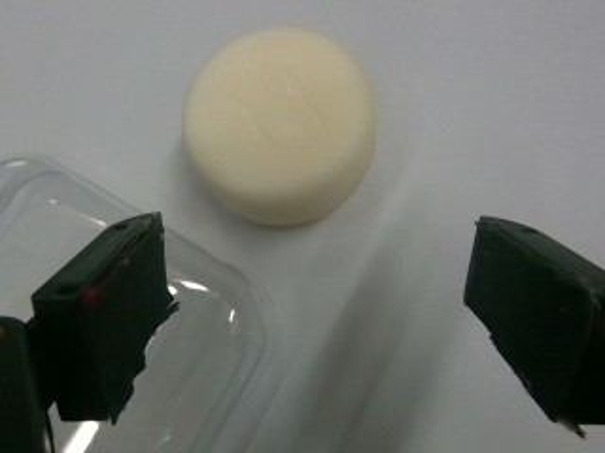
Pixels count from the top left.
The distance separating the cream puck near (x=280, y=123) and the spot at pixel (x=432, y=21) is roughly 3.7 inches.
The distance from the camera to the spot at pixel (x=176, y=376) is 5.9 inches.
Between the cream puck near (x=280, y=123) and the spot at pixel (x=432, y=234), the nearer to the camera turns out to be the cream puck near (x=280, y=123).
In camera coordinates, the spot at pixel (x=479, y=46) has a depth of 6.7 inches.
The Euclidean distance from the spot at pixel (x=280, y=399) to the spot at pixel (x=432, y=234) measures 3.2 inches.
